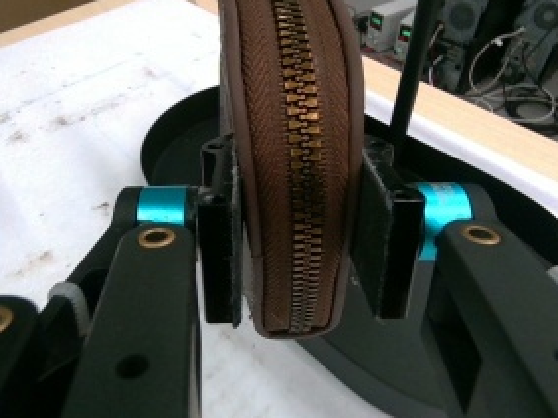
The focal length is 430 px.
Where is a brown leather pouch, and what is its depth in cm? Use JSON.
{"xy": [291, 78], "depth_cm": 9.1}
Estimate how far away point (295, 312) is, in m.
0.111
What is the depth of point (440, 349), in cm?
7.7
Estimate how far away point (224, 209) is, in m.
0.083
